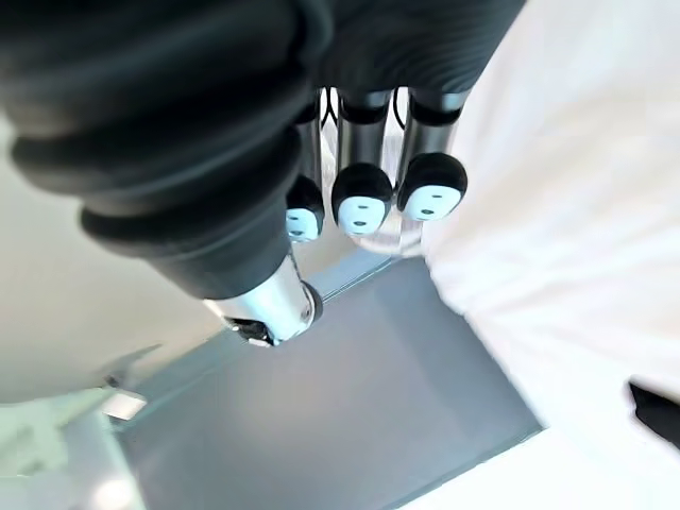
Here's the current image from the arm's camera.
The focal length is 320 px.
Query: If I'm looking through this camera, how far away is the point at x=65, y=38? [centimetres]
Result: Around 4.1 centimetres
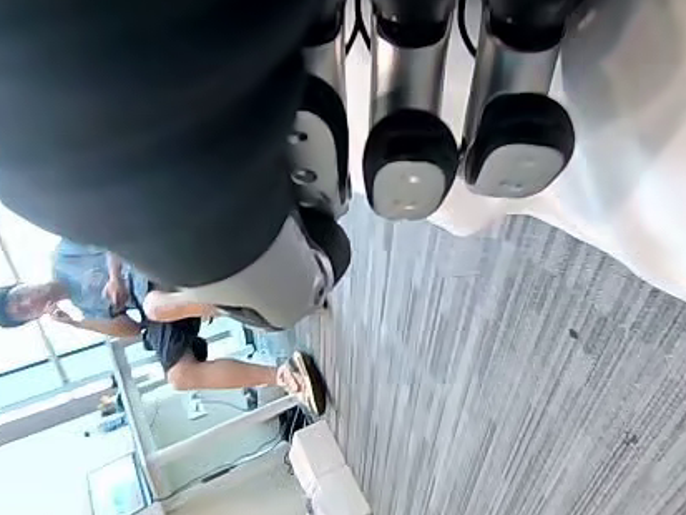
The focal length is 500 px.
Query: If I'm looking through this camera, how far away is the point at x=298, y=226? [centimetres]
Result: Around 11.9 centimetres
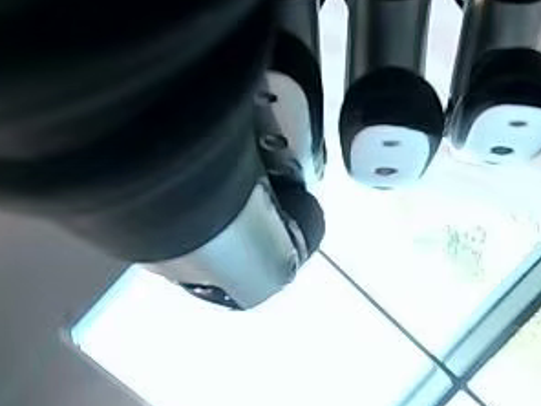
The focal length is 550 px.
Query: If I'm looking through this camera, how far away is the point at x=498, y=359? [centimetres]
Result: Around 205.5 centimetres
